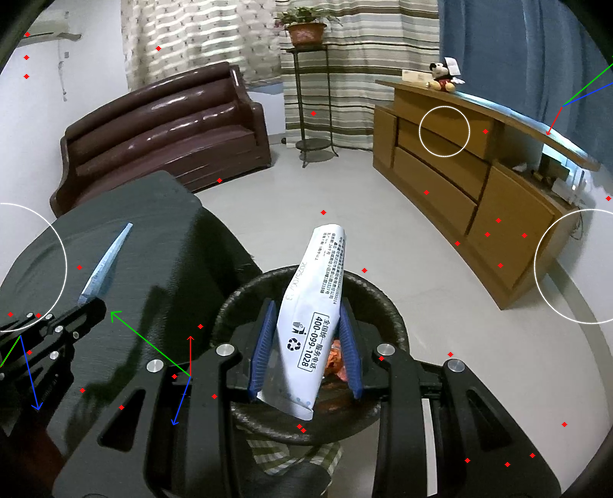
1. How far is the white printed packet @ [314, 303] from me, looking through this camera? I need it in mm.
around 107 mm
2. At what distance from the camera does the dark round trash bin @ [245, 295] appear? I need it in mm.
around 306 mm
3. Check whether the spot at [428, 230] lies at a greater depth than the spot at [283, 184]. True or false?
false
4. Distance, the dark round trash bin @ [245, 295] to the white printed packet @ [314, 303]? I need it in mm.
around 220 mm
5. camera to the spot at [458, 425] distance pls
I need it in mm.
around 40 mm
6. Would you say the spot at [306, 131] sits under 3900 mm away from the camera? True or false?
true
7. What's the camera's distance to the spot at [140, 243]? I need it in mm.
around 248 mm
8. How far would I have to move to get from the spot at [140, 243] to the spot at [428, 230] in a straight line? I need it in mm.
around 1163 mm
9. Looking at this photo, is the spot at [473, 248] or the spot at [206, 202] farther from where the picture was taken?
the spot at [206, 202]
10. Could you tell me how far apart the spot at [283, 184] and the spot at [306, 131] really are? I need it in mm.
around 669 mm
